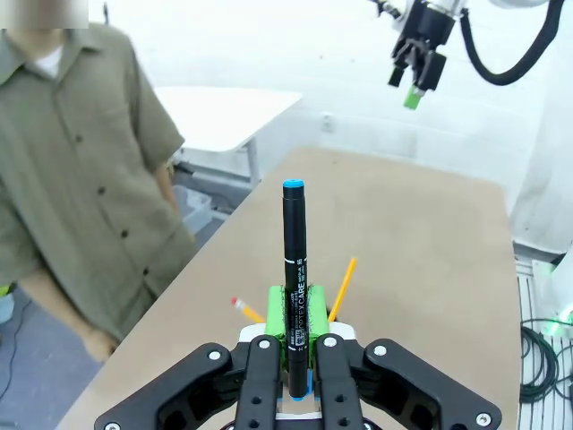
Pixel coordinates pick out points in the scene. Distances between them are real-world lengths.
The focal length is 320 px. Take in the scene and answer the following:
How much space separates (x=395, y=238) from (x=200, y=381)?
0.558 m

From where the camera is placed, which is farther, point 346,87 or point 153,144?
point 346,87

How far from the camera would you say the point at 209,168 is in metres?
2.420

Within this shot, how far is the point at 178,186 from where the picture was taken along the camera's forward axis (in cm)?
203.7

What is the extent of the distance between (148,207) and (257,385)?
0.609 metres

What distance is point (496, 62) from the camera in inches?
47.50

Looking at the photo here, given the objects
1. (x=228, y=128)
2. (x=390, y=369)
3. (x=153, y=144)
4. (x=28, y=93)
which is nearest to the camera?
(x=390, y=369)

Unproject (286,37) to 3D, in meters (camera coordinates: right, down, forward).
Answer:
(-0.001, -0.995, 1.580)

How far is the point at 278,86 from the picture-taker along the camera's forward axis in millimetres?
1787

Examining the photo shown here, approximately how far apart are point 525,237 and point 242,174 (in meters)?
1.959

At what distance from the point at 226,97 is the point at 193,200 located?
857 millimetres

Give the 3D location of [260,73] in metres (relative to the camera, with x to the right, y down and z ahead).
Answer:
(-0.148, -0.861, 1.771)

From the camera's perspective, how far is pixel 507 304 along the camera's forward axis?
0.449m

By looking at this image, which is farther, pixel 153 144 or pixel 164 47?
pixel 164 47

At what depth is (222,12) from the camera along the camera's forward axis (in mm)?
1594

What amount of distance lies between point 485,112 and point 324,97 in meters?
0.890

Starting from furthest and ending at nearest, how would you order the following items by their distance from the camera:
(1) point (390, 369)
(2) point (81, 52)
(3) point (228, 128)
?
(3) point (228, 128) → (2) point (81, 52) → (1) point (390, 369)

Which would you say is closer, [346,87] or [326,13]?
[326,13]

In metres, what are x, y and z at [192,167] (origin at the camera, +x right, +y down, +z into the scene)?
(-0.735, -0.404, 2.442)

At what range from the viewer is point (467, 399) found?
66mm

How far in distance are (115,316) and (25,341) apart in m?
1.464

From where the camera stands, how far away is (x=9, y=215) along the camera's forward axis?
0.396 meters

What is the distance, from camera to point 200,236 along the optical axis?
1877mm
